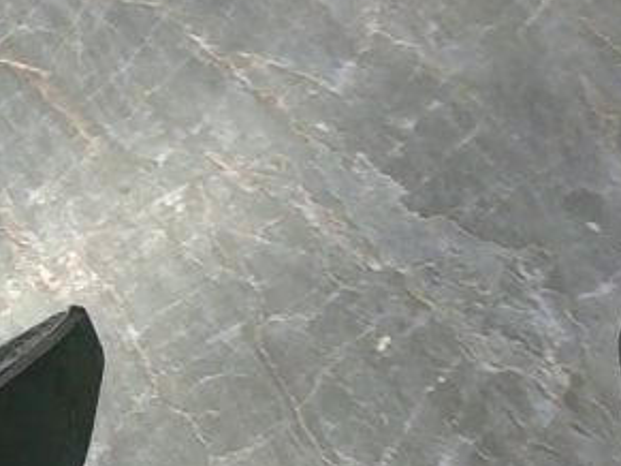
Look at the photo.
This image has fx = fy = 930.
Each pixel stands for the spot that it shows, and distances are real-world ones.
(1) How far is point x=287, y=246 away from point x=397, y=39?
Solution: About 7.7 cm
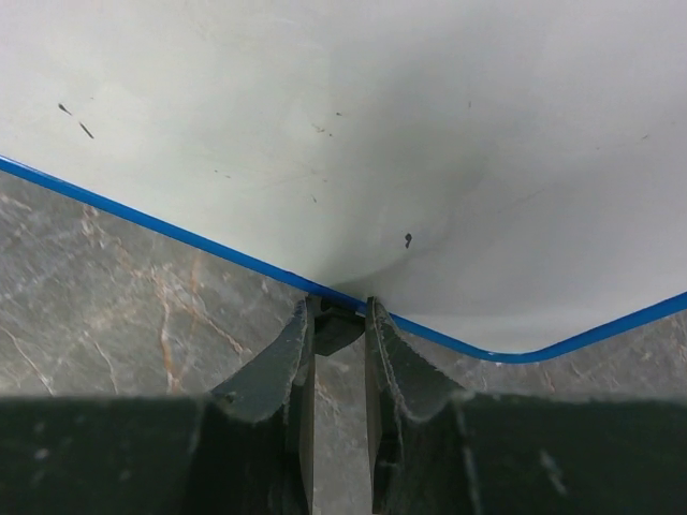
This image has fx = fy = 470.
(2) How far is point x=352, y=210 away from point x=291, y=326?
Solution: About 3.5 cm
